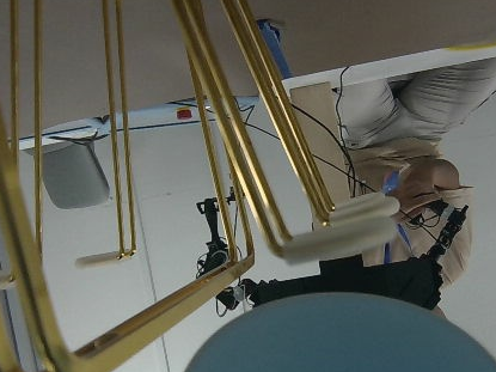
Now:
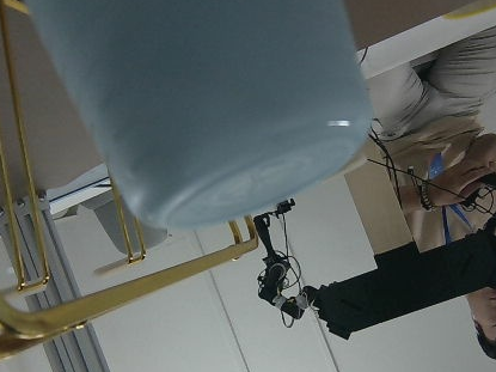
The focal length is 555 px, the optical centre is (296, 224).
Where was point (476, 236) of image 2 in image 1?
[420, 260]
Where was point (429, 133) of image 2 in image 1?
[391, 150]
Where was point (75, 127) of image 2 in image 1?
[56, 80]
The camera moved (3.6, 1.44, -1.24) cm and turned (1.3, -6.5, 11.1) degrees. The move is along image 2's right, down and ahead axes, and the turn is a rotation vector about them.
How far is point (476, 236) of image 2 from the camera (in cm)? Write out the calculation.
In image 1: (420, 260)
Lens distortion: small
Corrected for the turn = (420, 260) rotated by (-1.3, 6.5, -11.1) degrees = (494, 242)
Disparity in x = 494 - 476 = 18 px
Pixels from centre = 494 - 296 = 198 px
Depth = (focal length * move right - pixels from centre * move ahead) / disparity = (555 * 3.6 - 198 * (-1.24)) / 18 = (1998 - (-245.52)) / 18 = 2243.52 / 18 = 124.6 cm
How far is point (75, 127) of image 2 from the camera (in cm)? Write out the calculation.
In image 1: (56, 80)
Lens distortion: small
Corrected for the turn = (56, 80) rotated by (-1.3, 6.5, -11.1) degrees = (108, 140)
Disparity in x = 108 - 75 = 33 px
Pixels from centre = 108 - 296 = -188 px
Depth = (focal length * move right - pixels from centre * move ahead) / disparity = (555 * 3.6 - (-188) * (-1.24)) / 33 = (1998 - 233.12) / 33 = 1764.88 / 33 = 53.5 cm
